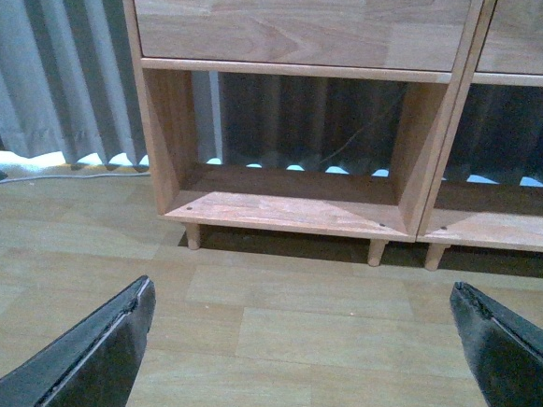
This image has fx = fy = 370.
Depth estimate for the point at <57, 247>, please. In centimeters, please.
About 97.5 centimeters.
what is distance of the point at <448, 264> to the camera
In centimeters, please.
About 93.0 centimeters.
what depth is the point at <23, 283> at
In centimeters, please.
About 86.6 centimeters.
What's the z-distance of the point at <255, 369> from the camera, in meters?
About 0.678 meters.
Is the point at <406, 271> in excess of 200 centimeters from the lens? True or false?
False.
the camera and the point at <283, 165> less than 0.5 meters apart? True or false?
False.
